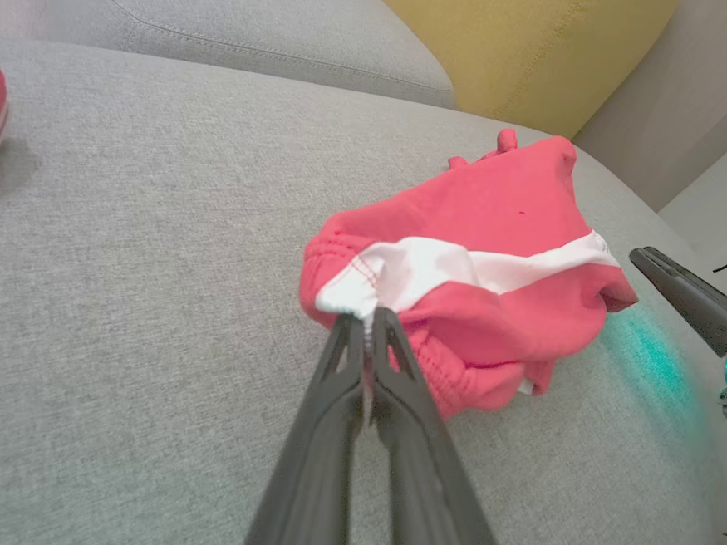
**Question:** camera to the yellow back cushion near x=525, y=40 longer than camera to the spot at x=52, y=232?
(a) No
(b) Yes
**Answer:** b

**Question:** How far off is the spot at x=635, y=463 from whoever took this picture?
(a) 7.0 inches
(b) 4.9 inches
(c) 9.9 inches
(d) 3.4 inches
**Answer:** c

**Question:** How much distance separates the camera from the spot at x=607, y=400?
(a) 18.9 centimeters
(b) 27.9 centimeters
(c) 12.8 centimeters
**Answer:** b

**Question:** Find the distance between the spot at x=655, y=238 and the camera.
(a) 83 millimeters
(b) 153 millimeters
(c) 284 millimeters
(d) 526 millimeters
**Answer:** d

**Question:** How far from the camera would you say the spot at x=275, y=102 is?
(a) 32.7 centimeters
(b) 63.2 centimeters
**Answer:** a

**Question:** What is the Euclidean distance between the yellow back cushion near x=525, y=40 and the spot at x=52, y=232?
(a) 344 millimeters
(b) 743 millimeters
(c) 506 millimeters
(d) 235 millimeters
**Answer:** b

